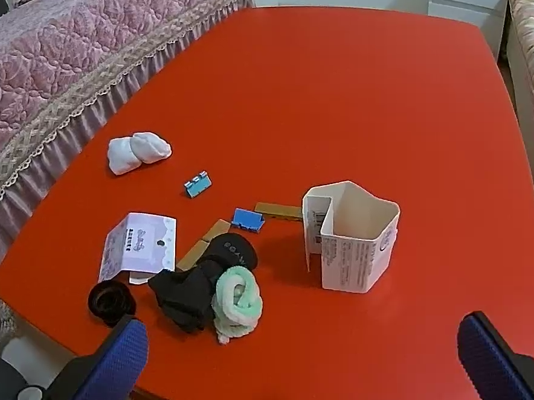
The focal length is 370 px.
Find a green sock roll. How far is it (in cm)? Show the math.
Pixel: (238, 300)
Edge pixels: (236, 266), (238, 337)
Size in the image = sqrt((238 - 236)^2 + (337 - 266)^2) = 71 px
Physical size: about 5.0 cm
Depth = focal length * physical size / size in the image = 370 * 5.0 / 71 = 26.1 cm
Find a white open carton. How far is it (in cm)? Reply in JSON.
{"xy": [352, 243], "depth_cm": 22.5}
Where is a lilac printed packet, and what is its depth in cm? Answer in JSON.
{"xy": [141, 248], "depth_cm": 29.1}
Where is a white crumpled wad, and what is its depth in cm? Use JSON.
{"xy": [138, 149], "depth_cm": 36.6}
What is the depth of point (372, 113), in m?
0.416
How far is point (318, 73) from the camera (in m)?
0.489
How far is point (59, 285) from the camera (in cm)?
29.0
